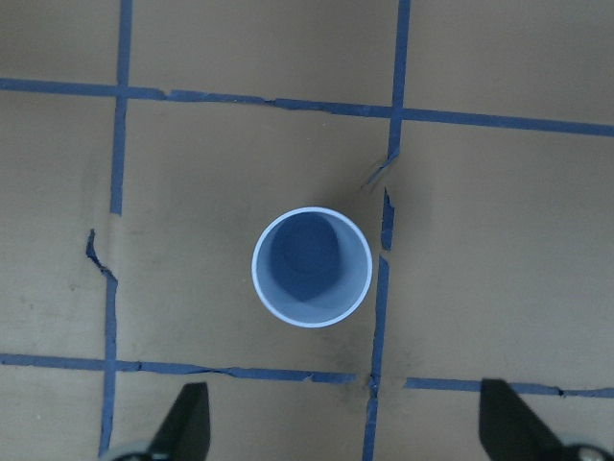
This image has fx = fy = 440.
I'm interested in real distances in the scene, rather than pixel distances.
Compute the norm of the vector from the point at <256, 102> to the point at <508, 52>. No need to be exact.
The distance of the point at <256, 102> from the point at <508, 52> is about 22cm.

Depth reading at the point at <256, 102>? No need to be exact.
Measured from the camera, the point at <256, 102> is 38cm away.

Estimate how far from the lens the point at <169, 191> is. No need to be exact.
In camera coordinates, the point at <169, 191> has a depth of 38cm.

So how far away from us is the point at <368, 172> in this picture? No need to be exact.
The camera's distance to the point at <368, 172> comes out to 39cm.

Give me the depth of the point at <363, 364>. No need to be exact.
The camera is separated from the point at <363, 364> by 40cm.

What's the range from the camera to the point at <508, 52>? No need to be exact.
Judging by eye, the point at <508, 52> is 38cm from the camera.

